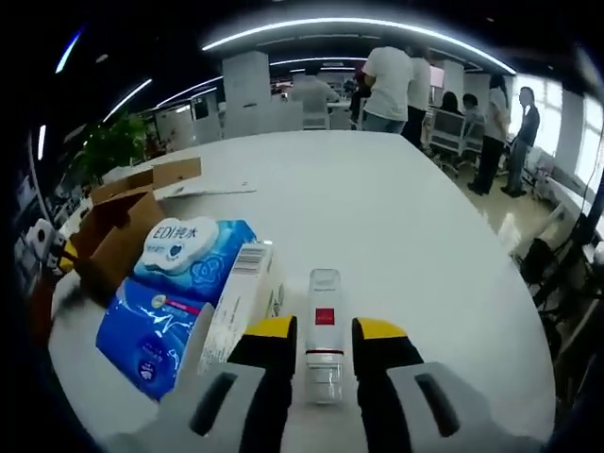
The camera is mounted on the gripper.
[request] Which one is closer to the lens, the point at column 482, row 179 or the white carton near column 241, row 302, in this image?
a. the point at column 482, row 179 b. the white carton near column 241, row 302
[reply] b. the white carton near column 241, row 302
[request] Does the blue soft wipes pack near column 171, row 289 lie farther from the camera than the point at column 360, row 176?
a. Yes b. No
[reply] b. No
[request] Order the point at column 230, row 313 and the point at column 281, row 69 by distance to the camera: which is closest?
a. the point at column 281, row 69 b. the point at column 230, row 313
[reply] b. the point at column 230, row 313
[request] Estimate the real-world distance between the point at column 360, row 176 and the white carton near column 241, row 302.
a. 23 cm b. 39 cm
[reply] b. 39 cm
